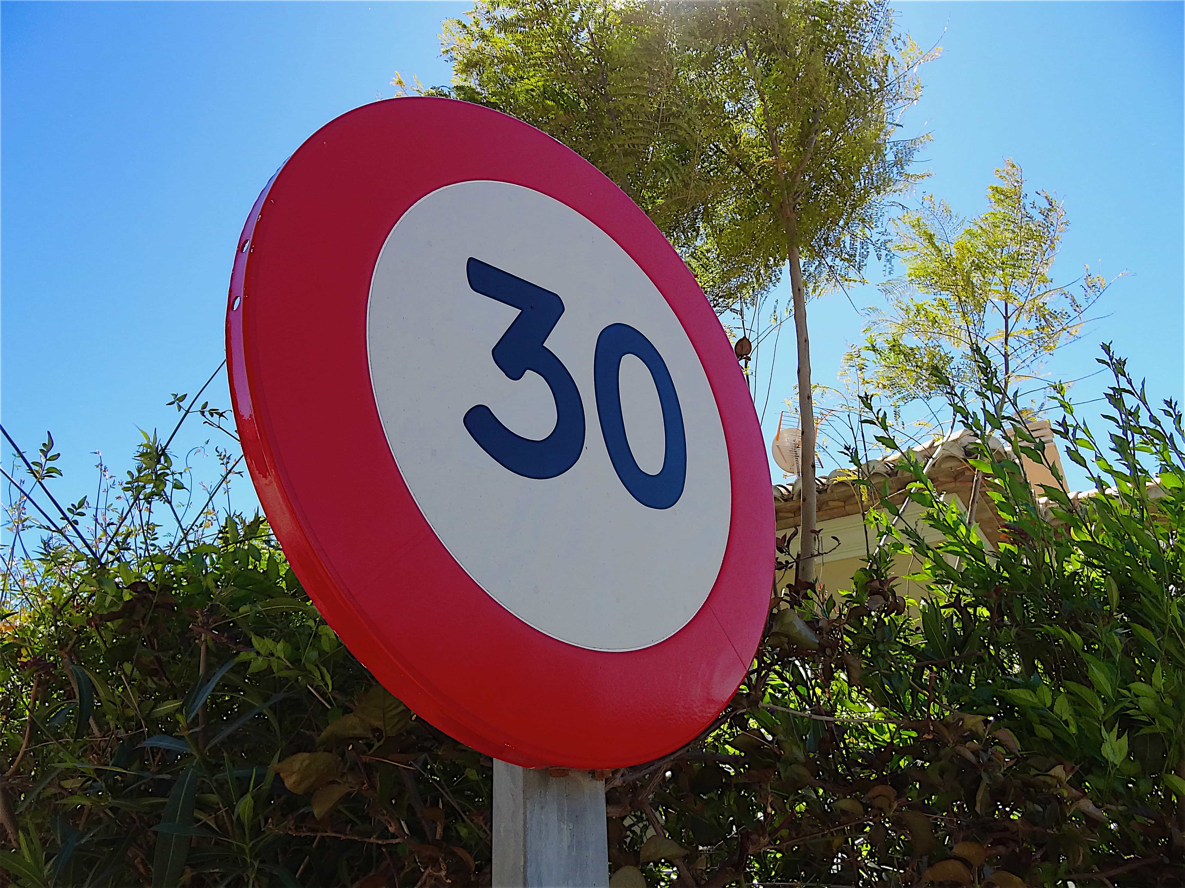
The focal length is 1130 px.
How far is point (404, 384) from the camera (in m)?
0.871
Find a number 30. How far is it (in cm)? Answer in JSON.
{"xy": [566, 393], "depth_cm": 99.5}
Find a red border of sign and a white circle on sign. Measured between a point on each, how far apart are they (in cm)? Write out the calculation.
Red border of sign: pixel (373, 501), depth ≈ 81.4 cm
White circle on sign: pixel (587, 505), depth ≈ 95.9 cm
Offset across the image ≈ 15.3 cm
Depth offset = 95.9 - 81.4 = 14.5 cm
Straight-line distance = sqrt(offset across the image^2 + depth offset^2) = sqrt(15.3^2 + 14.5^2) = 21.1 cm
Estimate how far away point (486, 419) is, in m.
0.915
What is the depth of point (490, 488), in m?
0.889
